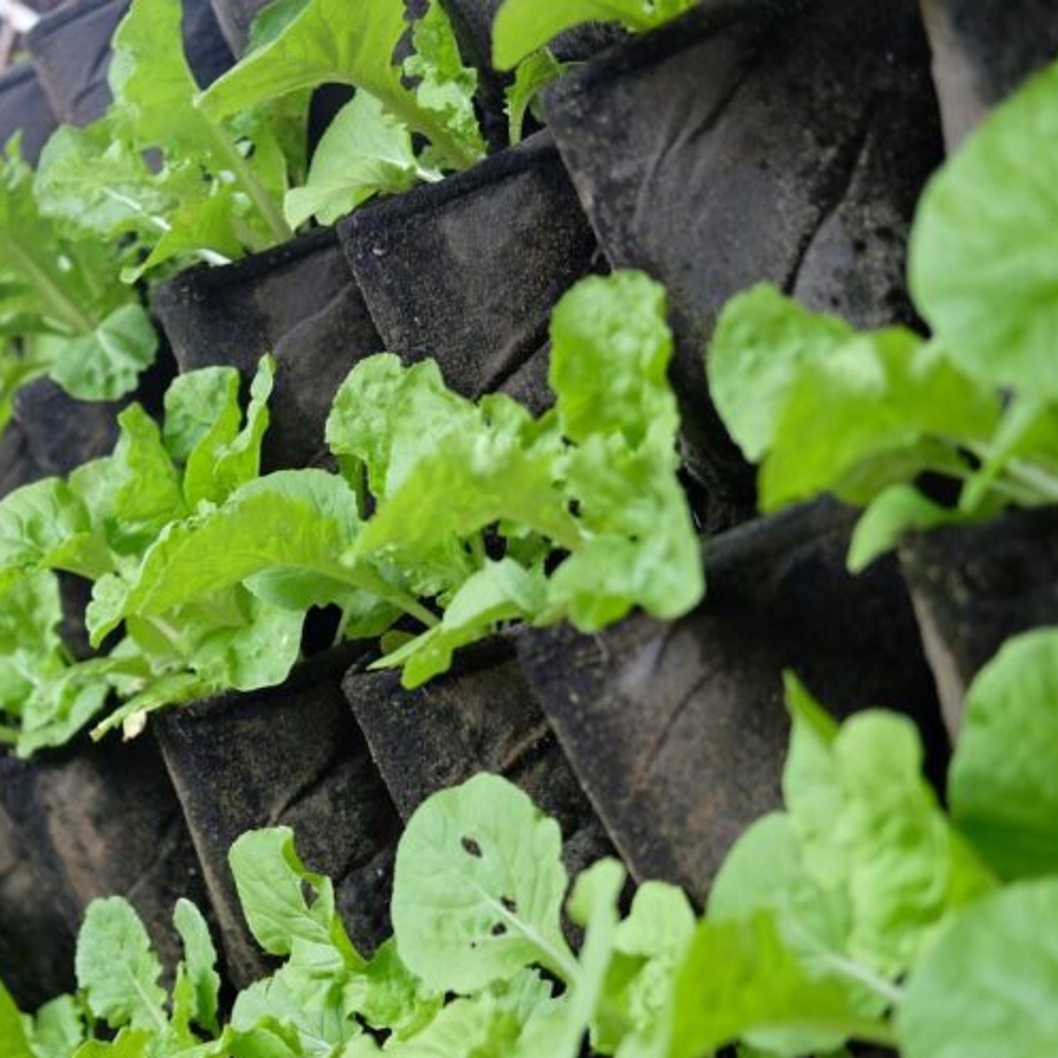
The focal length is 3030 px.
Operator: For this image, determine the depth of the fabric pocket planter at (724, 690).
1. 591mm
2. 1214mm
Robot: 2
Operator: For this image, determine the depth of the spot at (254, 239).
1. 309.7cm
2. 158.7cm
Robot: 2
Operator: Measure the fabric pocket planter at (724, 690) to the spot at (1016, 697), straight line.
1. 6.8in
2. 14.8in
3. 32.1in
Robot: 1
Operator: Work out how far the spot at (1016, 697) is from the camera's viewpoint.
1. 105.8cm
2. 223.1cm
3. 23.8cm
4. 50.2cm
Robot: 1
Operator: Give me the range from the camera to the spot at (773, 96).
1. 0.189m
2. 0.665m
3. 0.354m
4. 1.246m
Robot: 4
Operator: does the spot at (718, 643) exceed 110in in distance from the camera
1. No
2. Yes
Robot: 1
